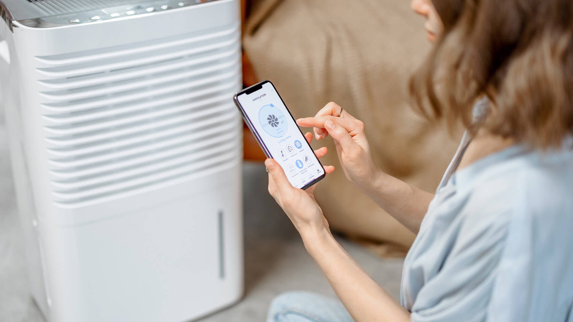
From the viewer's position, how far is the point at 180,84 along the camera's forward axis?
101 centimetres

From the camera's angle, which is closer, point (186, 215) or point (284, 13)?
point (186, 215)

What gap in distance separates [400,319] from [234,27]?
59 centimetres

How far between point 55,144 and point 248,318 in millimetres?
628

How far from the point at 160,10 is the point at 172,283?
1.89 ft

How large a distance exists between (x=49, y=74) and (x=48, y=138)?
0.36 ft

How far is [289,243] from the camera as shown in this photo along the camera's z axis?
1.59m

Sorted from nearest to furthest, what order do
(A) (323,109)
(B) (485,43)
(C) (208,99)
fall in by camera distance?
(B) (485,43) → (A) (323,109) → (C) (208,99)

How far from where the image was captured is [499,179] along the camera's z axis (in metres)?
0.57

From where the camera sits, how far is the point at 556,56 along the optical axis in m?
0.52

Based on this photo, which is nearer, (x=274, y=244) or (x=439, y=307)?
(x=439, y=307)

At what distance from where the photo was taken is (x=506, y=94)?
0.55 m

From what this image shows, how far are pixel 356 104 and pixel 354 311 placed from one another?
2.37 feet

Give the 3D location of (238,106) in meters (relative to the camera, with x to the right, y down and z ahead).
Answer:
(-0.07, -0.08, 0.87)

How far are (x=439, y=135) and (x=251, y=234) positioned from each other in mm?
599

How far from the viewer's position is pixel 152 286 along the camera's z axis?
118cm

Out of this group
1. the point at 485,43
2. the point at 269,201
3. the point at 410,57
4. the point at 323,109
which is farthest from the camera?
the point at 269,201

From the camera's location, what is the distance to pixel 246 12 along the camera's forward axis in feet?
4.82

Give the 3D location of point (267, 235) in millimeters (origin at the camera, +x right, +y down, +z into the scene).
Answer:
(-54, 210, 1625)

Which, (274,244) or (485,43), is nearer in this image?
(485,43)

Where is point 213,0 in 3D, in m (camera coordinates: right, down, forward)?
(-0.12, -0.28, 0.99)

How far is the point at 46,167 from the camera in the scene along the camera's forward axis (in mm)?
950

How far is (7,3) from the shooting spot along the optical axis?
91 centimetres
